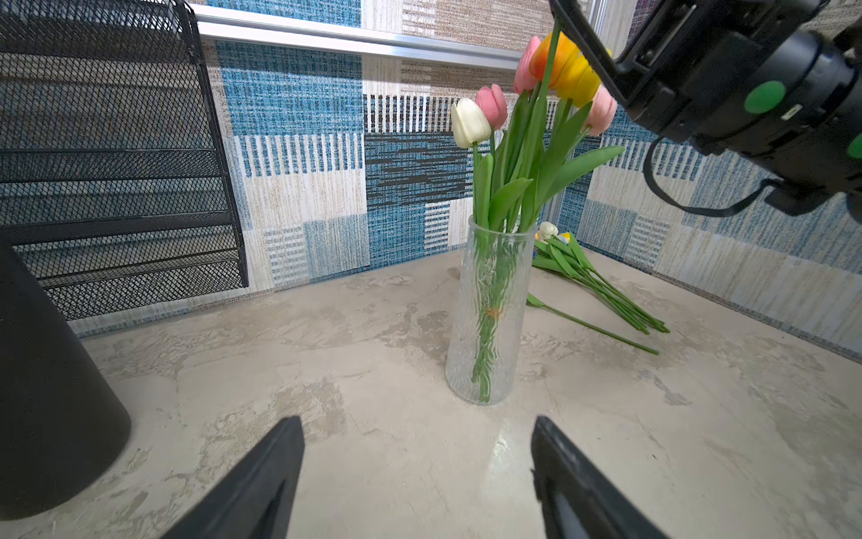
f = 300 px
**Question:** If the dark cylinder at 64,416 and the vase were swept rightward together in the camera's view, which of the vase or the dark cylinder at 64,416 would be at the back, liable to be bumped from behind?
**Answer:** the dark cylinder

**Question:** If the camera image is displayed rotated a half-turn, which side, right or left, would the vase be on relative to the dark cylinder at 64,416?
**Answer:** left

